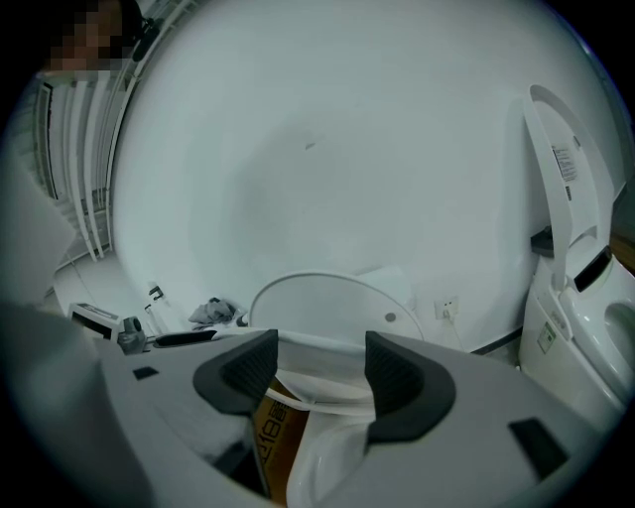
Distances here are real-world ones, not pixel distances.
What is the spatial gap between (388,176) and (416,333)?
335 mm

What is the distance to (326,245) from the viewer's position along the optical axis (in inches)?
16.56

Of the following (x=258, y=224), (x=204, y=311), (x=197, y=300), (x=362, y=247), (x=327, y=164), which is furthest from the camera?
(x=197, y=300)

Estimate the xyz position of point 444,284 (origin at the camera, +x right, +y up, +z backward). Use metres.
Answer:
(0.381, -0.084, -0.373)

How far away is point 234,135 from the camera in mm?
353

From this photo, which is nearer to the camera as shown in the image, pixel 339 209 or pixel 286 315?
pixel 286 315

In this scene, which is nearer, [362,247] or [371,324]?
[371,324]

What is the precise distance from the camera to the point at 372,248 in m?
0.392

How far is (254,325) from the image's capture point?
0.947ft

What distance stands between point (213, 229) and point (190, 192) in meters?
0.200

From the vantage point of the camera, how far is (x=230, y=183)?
417mm

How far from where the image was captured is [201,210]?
487 mm

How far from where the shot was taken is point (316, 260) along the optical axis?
44.7cm

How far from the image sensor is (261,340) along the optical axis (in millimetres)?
88

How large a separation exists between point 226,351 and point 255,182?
0.453 m

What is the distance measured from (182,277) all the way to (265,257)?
69.8 cm

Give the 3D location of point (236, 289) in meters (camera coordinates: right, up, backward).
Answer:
(-0.360, -0.142, -0.596)
